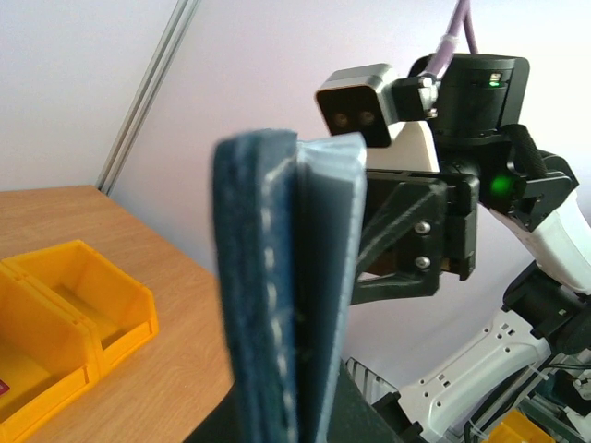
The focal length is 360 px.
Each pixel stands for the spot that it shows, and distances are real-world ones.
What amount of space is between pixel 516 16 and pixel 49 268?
33.94 inches

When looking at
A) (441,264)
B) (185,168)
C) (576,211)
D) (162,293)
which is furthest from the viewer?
(185,168)

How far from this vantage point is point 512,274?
2.316ft

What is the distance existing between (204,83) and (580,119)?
740 millimetres

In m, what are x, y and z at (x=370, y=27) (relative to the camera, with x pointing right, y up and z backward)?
(0.153, 0.376, -0.705)

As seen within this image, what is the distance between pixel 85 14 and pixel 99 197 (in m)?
0.38

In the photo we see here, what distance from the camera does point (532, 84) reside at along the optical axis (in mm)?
648

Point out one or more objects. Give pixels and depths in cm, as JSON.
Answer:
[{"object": "holder", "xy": [276, 295], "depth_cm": 5.5}]

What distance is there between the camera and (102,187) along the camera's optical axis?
0.89 m

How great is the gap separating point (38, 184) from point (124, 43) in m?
0.33

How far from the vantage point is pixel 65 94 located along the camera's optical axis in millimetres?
669

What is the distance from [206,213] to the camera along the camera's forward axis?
2.772 feet

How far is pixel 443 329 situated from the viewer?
0.76 meters

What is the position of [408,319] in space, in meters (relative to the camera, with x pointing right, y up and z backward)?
(0.248, -0.216, -0.771)

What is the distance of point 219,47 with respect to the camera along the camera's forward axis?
784mm

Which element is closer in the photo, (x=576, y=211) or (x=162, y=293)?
(x=576, y=211)

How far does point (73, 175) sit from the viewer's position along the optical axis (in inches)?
31.53

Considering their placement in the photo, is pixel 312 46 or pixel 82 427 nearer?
pixel 82 427
